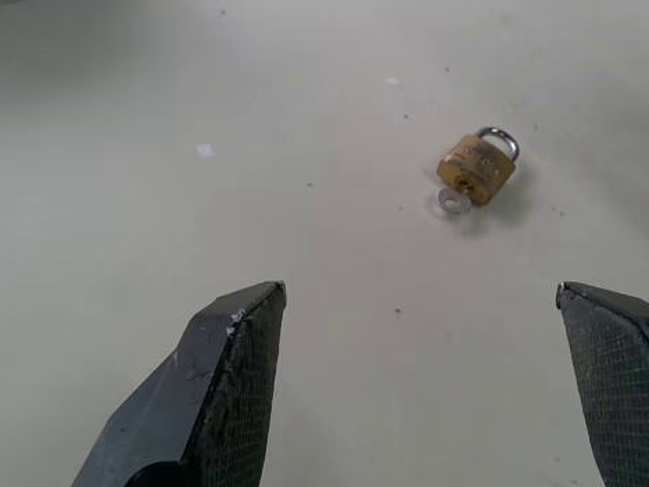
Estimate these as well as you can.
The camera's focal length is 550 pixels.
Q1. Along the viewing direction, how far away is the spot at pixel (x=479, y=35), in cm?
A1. 27.7 centimetres

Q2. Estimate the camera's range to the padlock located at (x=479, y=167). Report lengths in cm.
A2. 20.3 centimetres

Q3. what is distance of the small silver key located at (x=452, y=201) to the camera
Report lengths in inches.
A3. 7.9 inches

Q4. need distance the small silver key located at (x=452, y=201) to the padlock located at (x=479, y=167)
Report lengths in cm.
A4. 1.8 centimetres

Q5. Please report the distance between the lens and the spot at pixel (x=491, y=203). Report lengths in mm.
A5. 202 millimetres

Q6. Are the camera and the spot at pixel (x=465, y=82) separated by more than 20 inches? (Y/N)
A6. N

